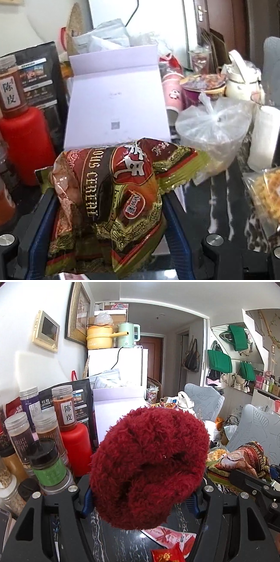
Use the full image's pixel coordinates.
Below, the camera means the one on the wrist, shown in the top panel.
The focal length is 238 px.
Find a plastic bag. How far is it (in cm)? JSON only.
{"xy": [215, 125], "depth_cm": 40.1}
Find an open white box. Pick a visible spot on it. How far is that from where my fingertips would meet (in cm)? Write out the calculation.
Where the fingertips would meet: pixel (112, 195), depth ~ 12.9 cm
Open white box: pixel (115, 102), depth ~ 53.4 cm
Forward = object depth - fingertip depth = 53.4 - 12.9 = 40.5 cm
Right of the fingertips ~ 1.0 cm
Down from the fingertips ~ -9.9 cm
Distance = sqrt(forward**2 + right**2 + down**2) = sqrt(40.5**2 + 1.0**2 + (-9.9)**2) = 41.7 cm
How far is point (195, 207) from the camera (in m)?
0.368
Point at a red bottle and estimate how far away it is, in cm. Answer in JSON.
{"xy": [26, 141], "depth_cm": 44.0}
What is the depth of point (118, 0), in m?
1.013
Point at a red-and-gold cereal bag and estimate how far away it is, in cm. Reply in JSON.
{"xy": [108, 207], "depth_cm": 8.5}
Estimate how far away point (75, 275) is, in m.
0.284
